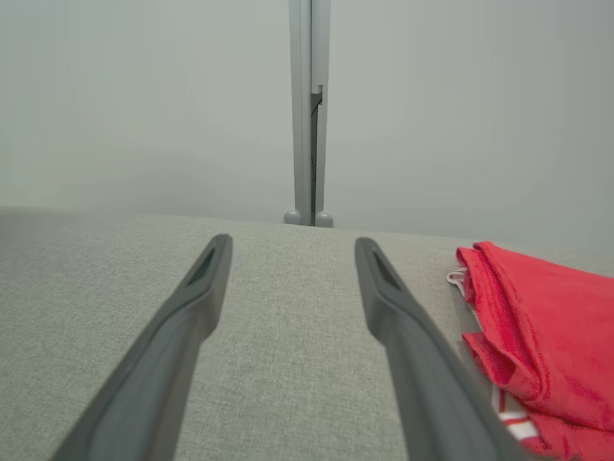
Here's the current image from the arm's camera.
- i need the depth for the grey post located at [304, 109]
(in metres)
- 0.587 meters
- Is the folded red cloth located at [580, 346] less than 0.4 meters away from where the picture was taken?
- yes
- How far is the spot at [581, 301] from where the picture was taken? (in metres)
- 0.239 meters
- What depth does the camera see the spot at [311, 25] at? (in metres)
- 0.520 meters
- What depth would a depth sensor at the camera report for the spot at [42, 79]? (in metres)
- 0.649 meters
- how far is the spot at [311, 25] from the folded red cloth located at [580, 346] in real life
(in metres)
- 0.555 meters
